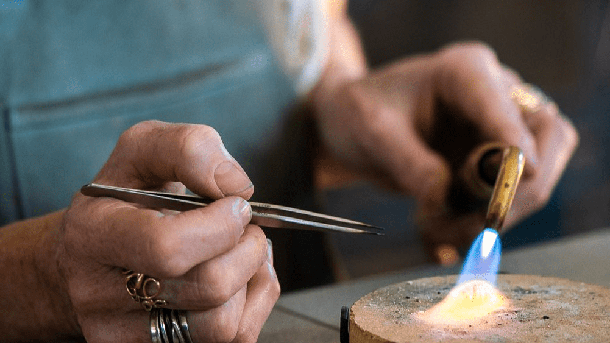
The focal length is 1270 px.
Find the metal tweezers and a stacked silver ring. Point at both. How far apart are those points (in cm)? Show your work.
Metal tweezers: pixel (256, 210), depth ≈ 52.7 cm
Stacked silver ring: pixel (171, 334), depth ≈ 51.7 cm
Offset across the image ≈ 6.1 cm
Depth offset = 52.7 - 51.7 = 1.0 cm
Total distance = √(offset across the image² + depth offset²) = √(6.1² + 1.0²) = 6.2 cm
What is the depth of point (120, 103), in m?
0.783
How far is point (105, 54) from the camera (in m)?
0.780
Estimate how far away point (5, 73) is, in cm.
74.6
